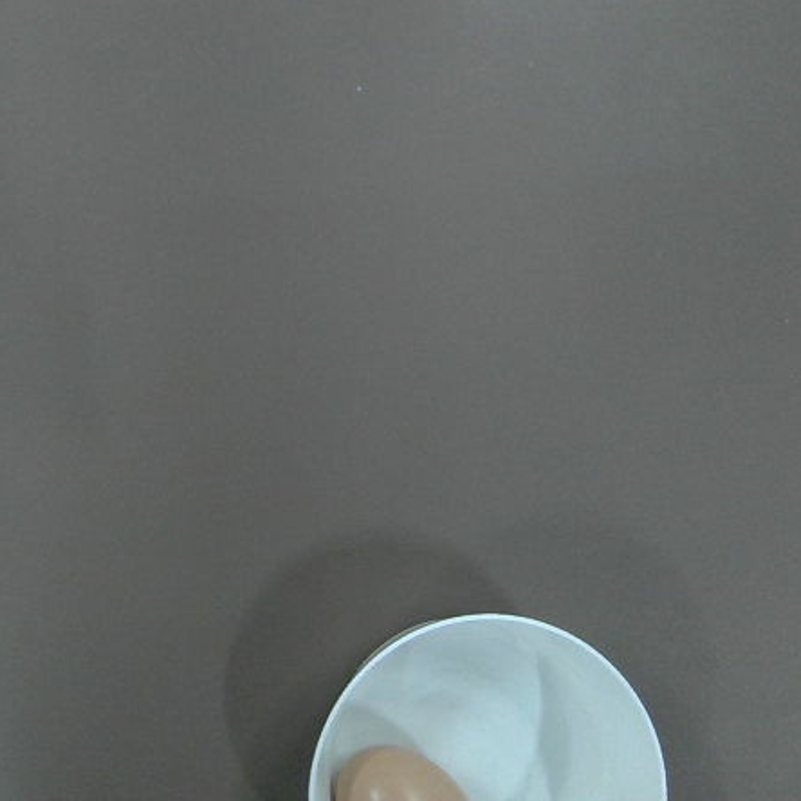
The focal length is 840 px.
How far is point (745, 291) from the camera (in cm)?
33.9
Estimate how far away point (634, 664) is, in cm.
32.7
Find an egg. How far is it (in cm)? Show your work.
Pixel: (381, 773)
Endpoints: (338, 773), (444, 773)
Size in the image = 444 - 338 = 106 px
Actual size ~ 3.8 cm
Distance = focal length * actual size / size in the image = 840 * 3.8 / 106 = 30.1 cm
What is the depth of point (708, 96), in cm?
34.4
